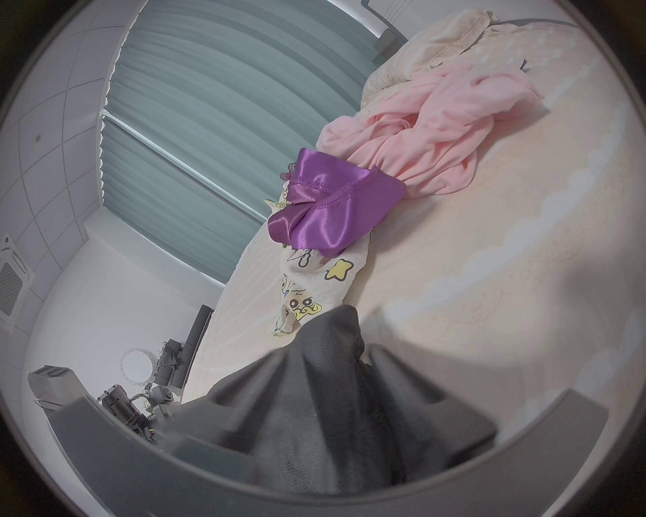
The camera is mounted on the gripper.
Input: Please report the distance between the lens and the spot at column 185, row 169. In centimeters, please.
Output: 130.3 centimeters from the camera.
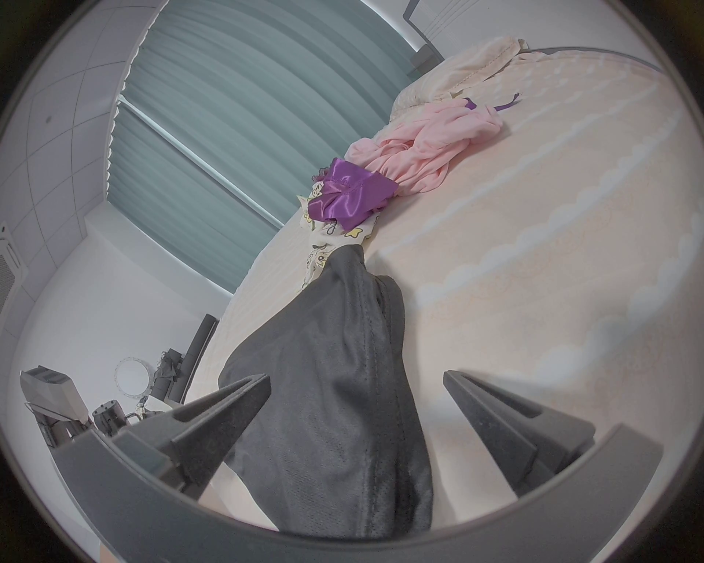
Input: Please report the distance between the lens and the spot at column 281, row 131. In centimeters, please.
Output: 115.7 centimeters from the camera.
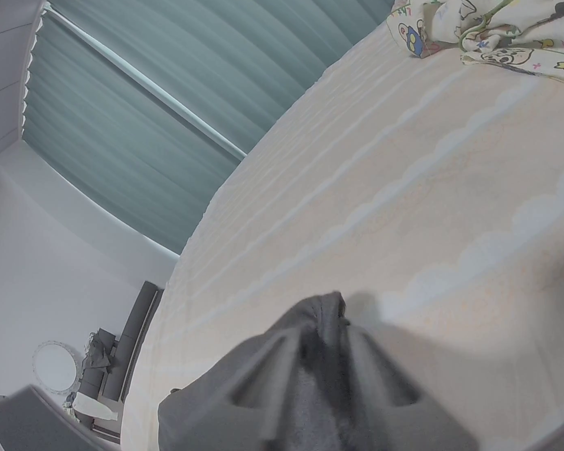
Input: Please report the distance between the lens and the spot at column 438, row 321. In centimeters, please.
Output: 7.1 centimeters from the camera.
